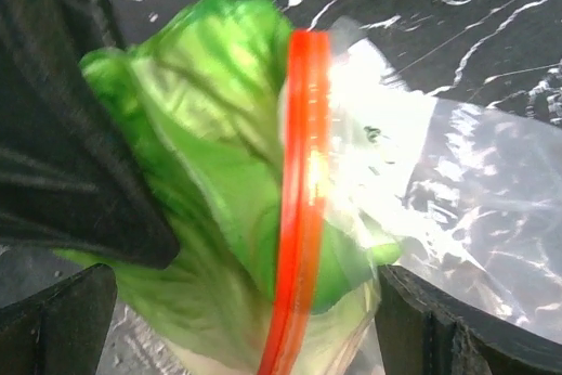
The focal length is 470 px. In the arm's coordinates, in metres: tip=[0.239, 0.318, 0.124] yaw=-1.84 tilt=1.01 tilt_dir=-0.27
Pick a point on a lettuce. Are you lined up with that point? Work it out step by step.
Lettuce: pixel (185, 89)
Going straight down, the gripper lands at: (242, 273)
Offset right in the picture ~ -0.017 m
Offset up in the picture ~ 0.054 m
Picture right, in the arm's axes = (cos(yaw), sin(yaw)) = (cos(-1.84), sin(-1.84)) = (-0.266, -0.964)
Picture up, in the arm's axes = (-sin(yaw), cos(yaw)) = (0.964, -0.266)
Move = offset right * picture right + offset up * picture up = -0.017 * (-0.266, -0.964) + 0.054 * (0.964, -0.266) = (0.057, 0.002) m
Goal = tip + move = (0.239, 0.318) + (0.057, 0.002) = (0.296, 0.320) m
Distance to move = sqrt(0.057**2 + 0.002**2) = 0.057 m
Lined up (within 0.02 m)? 0.057 >= 0.02, so no
